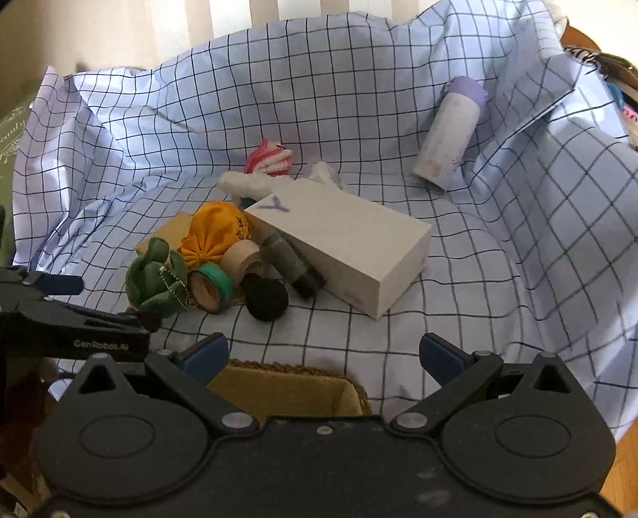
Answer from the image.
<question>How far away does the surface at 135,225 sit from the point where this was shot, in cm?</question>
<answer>40.5</answer>
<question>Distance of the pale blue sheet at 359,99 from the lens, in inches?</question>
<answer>17.2</answer>
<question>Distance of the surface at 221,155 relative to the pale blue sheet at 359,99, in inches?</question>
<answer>10.4</answer>
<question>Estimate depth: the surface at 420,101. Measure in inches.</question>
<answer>16.1</answer>
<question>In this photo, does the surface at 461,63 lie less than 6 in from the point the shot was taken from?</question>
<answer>No.</answer>
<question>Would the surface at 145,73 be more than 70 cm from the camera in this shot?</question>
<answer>No.</answer>
